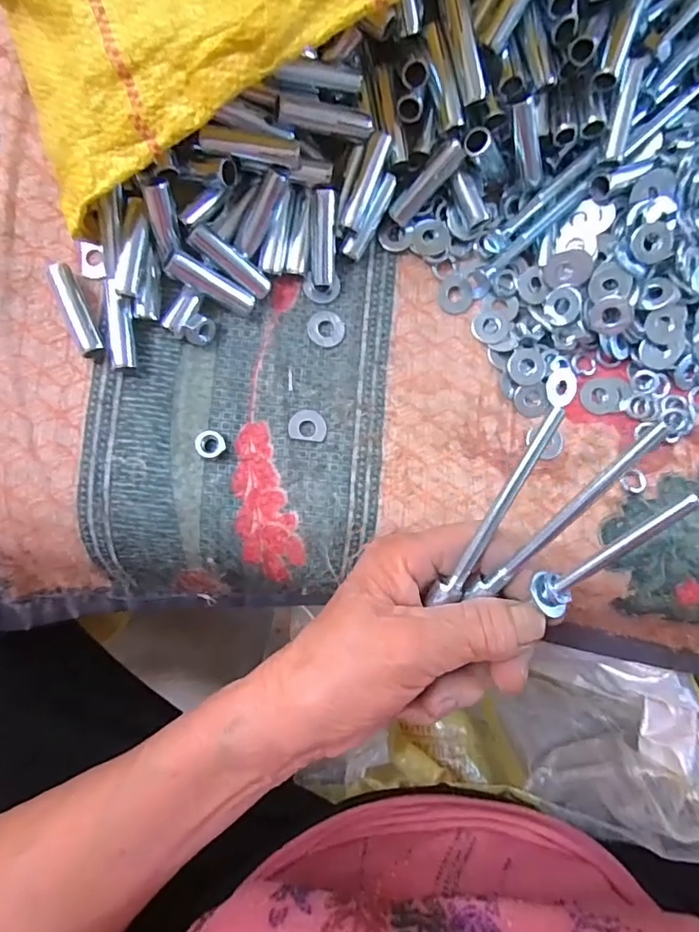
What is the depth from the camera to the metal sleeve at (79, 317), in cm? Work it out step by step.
Opposite edges: (54, 263), (97, 358)
Real size across the view ≈ 4.8 cm
Size in the image = √((97 − 54)² + (358 − 263)²) = 104 px
Focal length ≈ 520 px
Depth = focal length × real size / size in the image = 520 × 4.8 / 104 = 24.0 cm
